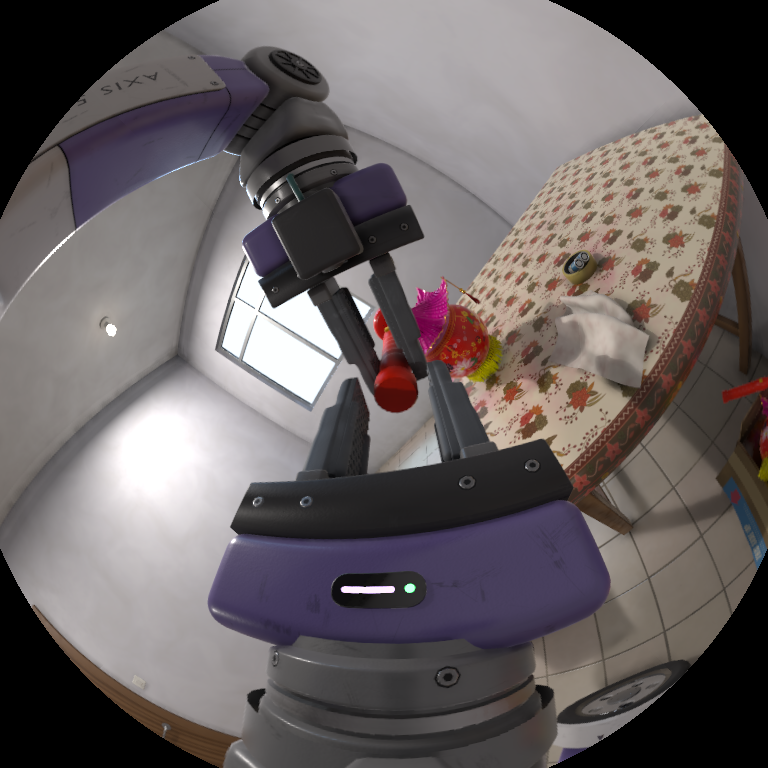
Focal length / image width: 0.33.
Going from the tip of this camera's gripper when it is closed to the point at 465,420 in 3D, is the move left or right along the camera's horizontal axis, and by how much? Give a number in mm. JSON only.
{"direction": "right", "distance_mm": 23}

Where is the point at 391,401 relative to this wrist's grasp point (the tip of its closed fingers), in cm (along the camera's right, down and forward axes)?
(-0.3, 0.7, -0.7)

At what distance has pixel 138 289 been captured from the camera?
1.19 meters

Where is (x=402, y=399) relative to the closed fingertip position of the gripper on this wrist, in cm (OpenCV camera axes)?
(0.3, 0.6, -0.8)

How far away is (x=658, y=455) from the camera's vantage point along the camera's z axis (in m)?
0.45

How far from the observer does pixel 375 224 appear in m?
0.11

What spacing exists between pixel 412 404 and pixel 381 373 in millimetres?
26

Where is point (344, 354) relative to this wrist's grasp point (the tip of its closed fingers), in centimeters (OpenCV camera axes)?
(-3.3, -2.2, 0.6)

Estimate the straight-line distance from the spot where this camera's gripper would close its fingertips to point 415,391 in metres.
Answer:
0.01

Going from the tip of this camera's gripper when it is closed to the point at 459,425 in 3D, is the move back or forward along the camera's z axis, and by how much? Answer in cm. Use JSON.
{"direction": "back", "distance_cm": 6.4}

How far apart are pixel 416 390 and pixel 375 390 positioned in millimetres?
23

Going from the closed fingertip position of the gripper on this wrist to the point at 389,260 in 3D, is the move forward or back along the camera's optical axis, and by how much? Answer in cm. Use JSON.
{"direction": "back", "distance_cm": 2.5}

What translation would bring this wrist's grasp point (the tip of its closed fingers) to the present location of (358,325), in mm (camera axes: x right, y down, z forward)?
(-24, -40, 1)

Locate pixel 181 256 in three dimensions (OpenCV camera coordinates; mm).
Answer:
(-1749, -1101, 1476)

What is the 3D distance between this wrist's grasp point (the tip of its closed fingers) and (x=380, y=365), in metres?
0.03

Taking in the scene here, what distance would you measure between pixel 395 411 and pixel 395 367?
1.03 inches

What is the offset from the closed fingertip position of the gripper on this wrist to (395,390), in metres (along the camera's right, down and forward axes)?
(-0.001, 0.000, -0.010)

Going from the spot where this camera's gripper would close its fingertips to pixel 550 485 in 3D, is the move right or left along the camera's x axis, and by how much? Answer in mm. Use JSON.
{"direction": "right", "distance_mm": 32}

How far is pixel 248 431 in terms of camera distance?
2.21 m

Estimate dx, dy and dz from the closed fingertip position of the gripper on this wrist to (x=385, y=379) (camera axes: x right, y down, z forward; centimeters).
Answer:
(-0.7, -0.6, -1.3)
